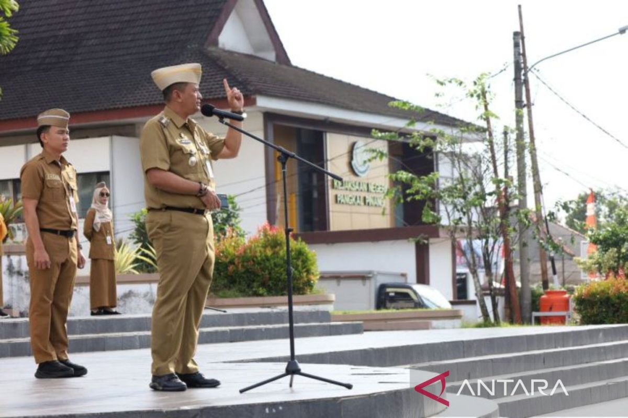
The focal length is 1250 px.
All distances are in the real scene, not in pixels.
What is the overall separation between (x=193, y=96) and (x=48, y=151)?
199cm

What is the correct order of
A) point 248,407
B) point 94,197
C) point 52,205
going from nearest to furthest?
1. point 248,407
2. point 52,205
3. point 94,197

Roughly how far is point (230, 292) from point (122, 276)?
292 cm

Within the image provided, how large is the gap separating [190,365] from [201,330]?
271 inches

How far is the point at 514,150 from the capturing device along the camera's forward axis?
2603cm

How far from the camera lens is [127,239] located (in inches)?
998

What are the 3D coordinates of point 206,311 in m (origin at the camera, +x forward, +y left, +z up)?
(16.58, 1.42, -1.36)

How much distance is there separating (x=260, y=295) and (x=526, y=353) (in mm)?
7368

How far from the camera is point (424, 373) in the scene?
9.34 m

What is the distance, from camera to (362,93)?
3819 cm

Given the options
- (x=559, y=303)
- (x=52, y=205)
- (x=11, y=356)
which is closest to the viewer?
(x=52, y=205)

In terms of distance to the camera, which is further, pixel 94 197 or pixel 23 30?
pixel 23 30

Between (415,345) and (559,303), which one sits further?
(559,303)

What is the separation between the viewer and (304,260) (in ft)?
69.8

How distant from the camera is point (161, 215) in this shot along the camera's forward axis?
7785mm

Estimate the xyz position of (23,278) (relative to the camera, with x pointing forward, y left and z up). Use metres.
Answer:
(17.55, 4.08, -0.98)

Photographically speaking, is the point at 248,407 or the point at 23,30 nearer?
the point at 248,407

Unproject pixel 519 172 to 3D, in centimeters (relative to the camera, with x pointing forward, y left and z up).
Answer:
(2622, -432, 76)

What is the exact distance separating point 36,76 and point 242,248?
14.9m

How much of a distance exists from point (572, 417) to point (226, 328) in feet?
16.4

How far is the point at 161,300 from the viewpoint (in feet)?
25.3

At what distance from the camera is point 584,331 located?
17.0m

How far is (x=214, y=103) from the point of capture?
29.5 metres
